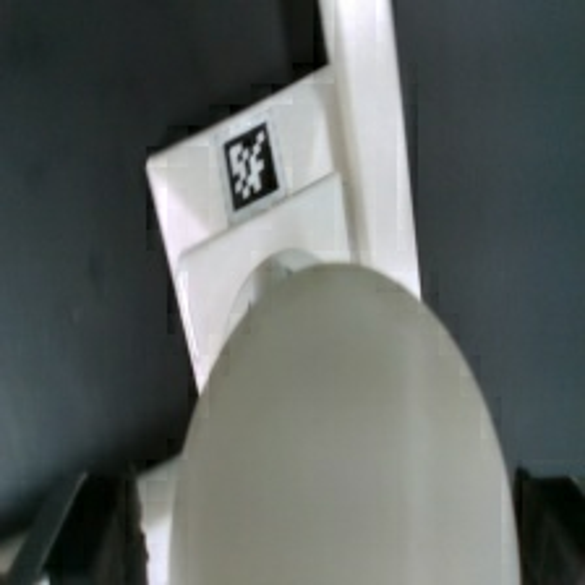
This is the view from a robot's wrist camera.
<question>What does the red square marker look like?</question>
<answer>It's black and white, not red.</answer>
<question>How far away does the point at pixel (x=340, y=419) sit from the point where this was shot (centimeters)?</question>
<answer>6.9</answer>
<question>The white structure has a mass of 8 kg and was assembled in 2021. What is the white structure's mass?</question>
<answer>8 kg</answer>
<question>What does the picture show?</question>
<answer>A close view of a pale rounded object in front of a white structure bearing a square marker, on a dark background.</answer>
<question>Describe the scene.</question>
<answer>A large, smooth, pale grey rounded object fills the lower middle of the view. Behind it is a white structure with a long straight bar and a black-and-white square marker, against a dark grey surface. Dark gripper parts show at the bottom corners.</answer>
<question>How far do you reckon the point at (x=228, y=71) is from the point at pixel (x=340, y=419) (centimeters)?</question>
<answer>14.0</answer>
